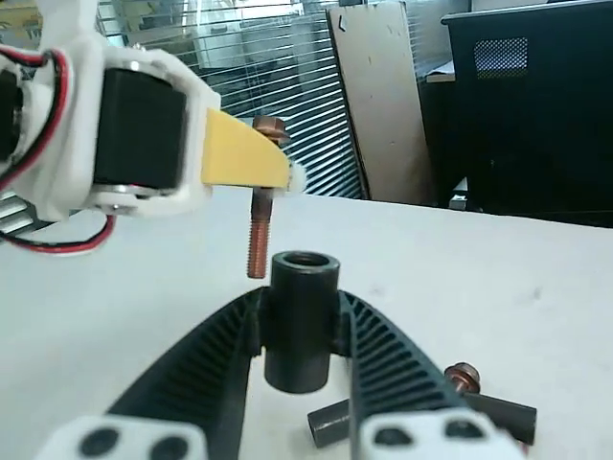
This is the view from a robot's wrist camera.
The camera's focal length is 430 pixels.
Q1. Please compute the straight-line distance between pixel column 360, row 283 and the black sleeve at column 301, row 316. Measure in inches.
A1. Approx. 9.5 in

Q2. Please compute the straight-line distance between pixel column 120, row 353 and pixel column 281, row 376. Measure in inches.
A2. Approx. 9.2 in

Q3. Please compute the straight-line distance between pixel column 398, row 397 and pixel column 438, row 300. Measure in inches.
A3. Approx. 9.8 in

